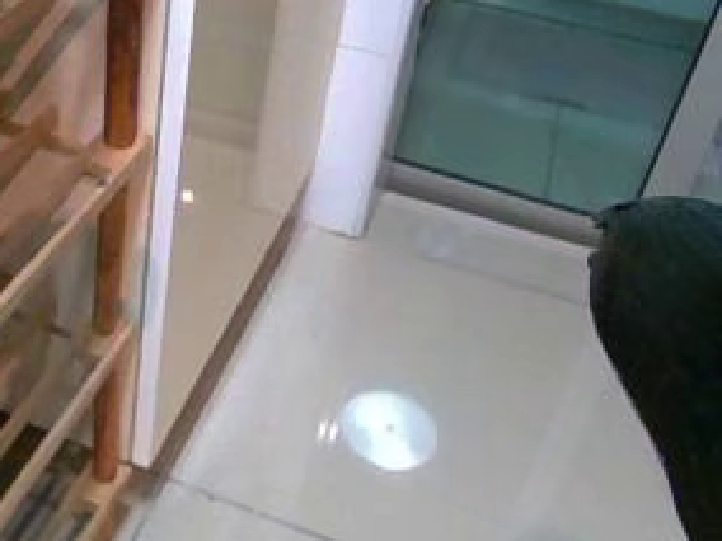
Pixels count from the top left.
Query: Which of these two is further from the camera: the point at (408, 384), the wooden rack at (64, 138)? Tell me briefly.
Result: the point at (408, 384)
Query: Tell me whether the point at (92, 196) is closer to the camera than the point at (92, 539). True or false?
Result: true
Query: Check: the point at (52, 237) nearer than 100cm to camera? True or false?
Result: true
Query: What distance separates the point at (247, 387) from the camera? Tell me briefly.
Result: Roughly 113.5cm from the viewpoint.
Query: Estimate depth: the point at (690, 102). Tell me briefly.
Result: It's roughly 127.8cm from the lens.
